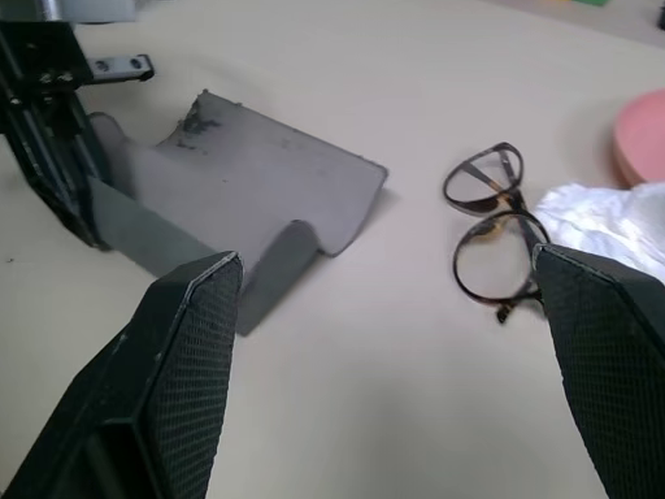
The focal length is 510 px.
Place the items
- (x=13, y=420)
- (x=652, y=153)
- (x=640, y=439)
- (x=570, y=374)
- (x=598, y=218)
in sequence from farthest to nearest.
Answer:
1. (x=652, y=153)
2. (x=598, y=218)
3. (x=13, y=420)
4. (x=570, y=374)
5. (x=640, y=439)

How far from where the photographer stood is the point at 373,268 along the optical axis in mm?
265

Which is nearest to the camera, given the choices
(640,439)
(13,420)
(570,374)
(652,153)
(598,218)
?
(640,439)

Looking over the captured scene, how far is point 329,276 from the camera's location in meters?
0.26

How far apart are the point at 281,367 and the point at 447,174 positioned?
17.4cm

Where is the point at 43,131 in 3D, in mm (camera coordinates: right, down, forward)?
(-135, -55, 240)

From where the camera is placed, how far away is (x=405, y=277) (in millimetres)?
261

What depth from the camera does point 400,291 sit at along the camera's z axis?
255 mm

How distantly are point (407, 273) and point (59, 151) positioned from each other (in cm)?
18.0

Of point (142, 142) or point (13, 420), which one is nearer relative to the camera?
point (13, 420)

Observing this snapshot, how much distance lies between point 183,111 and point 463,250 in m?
0.23

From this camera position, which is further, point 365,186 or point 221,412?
point 365,186

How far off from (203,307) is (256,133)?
251mm

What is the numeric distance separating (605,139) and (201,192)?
284mm

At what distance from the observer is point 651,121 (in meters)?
0.36

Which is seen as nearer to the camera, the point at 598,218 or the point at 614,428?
the point at 614,428

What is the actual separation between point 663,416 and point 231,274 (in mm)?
71

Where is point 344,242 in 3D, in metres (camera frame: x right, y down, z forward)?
(0.007, -0.004, 0.274)

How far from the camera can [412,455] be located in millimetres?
196

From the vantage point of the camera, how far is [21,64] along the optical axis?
0.23 m

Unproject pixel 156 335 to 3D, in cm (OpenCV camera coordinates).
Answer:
(-2.3, 1.1, 6.9)

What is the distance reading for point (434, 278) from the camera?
0.26m

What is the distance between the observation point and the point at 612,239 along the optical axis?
0.26 metres
